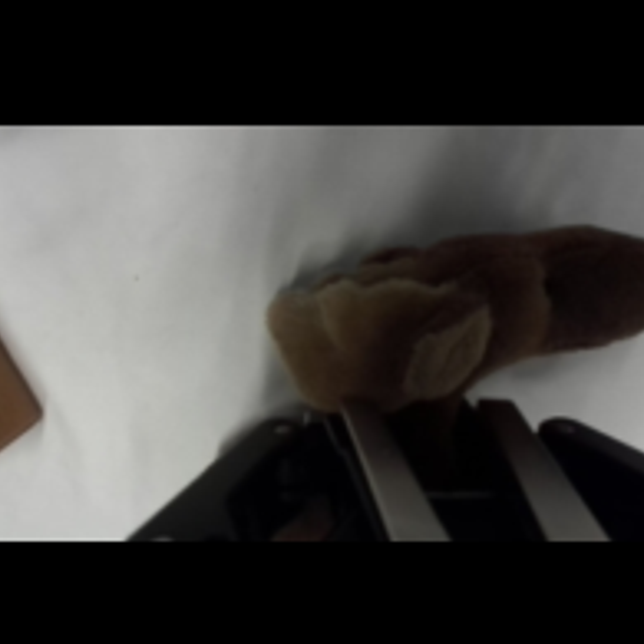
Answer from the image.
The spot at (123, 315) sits 15.2 centimeters from the camera.
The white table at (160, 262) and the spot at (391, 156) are 9.0 centimeters apart.
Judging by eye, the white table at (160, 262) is 14.7 centimeters from the camera.
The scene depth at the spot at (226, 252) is 14.6 centimeters.
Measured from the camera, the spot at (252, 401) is 16.0 centimeters away.
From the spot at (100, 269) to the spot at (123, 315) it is 1.9 centimeters.
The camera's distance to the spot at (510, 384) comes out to 15.5 centimeters.
